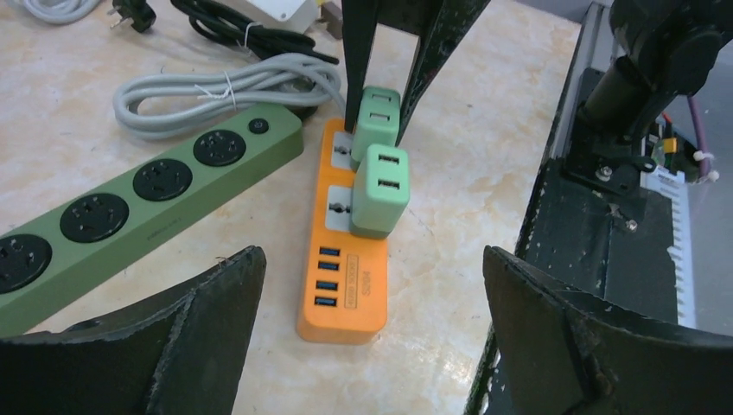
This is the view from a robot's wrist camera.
If the gripper's shell got scuffed by the green power strip located at (79,242), which side, left or right in the camera's view, would the scuff most likely be on?
A: right
B: left

B

When shrinking the frame from the right edge only, which survives the crop longest, the orange USB strip located at (342,316) or the green power strip located at (79,242)?
A: the green power strip
B: the orange USB strip

A

